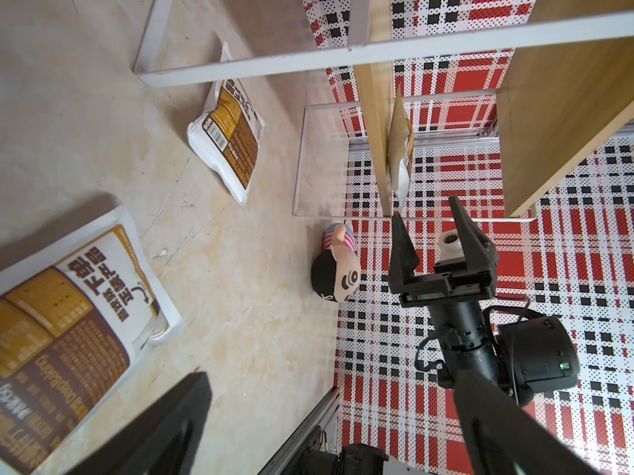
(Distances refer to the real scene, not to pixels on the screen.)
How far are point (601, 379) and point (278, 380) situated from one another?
0.794 meters

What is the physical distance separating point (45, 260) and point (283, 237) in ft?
0.974

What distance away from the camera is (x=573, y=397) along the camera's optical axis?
62.8 centimetres

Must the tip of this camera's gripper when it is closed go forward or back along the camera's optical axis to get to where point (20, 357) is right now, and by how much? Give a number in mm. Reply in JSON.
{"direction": "forward", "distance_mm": 26}

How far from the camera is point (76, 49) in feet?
0.528

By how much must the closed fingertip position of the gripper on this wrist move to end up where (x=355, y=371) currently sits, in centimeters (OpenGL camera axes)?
(11.2, -32.5, -70.2)

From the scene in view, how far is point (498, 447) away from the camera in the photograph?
0.235 feet

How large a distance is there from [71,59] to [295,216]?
32.9 centimetres

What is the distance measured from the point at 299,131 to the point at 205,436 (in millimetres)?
423

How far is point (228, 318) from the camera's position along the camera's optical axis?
0.977ft

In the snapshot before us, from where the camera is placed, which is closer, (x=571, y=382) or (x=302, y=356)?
(x=571, y=382)

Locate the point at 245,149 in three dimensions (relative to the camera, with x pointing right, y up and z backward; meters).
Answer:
(-0.072, 0.085, -0.277)

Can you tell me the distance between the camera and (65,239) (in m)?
0.149

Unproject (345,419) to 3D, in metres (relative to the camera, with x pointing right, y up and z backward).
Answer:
(0.085, -0.496, -0.780)

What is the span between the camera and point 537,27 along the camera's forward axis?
12.2 centimetres

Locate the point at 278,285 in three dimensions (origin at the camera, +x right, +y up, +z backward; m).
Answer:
(-0.057, -0.069, -0.413)

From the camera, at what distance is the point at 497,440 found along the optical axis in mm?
70

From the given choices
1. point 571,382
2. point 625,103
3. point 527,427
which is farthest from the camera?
point 571,382

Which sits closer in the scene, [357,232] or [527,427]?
[527,427]

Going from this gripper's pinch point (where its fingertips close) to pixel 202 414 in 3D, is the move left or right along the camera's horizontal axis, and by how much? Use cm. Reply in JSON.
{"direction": "left", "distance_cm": 4.6}

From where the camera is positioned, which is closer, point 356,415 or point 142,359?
point 142,359

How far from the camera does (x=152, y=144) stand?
8.20 inches

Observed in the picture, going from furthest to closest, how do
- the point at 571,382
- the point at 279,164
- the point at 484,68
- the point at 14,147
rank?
1. the point at 484,68
2. the point at 279,164
3. the point at 571,382
4. the point at 14,147

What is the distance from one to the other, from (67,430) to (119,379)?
29mm

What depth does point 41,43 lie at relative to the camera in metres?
0.146

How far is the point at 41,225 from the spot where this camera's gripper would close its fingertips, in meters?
0.169

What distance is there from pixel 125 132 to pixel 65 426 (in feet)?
0.531
